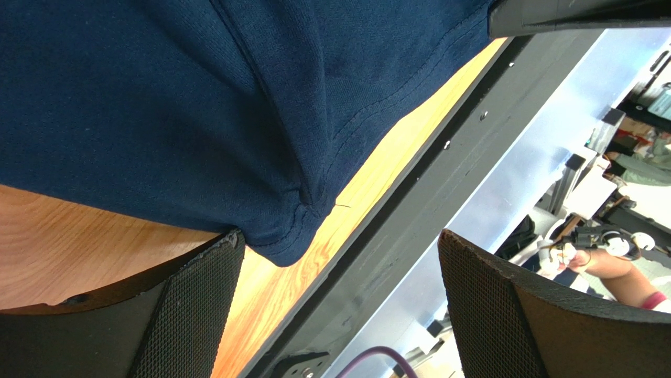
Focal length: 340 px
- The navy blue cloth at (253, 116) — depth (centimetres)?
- 11.2 centimeters
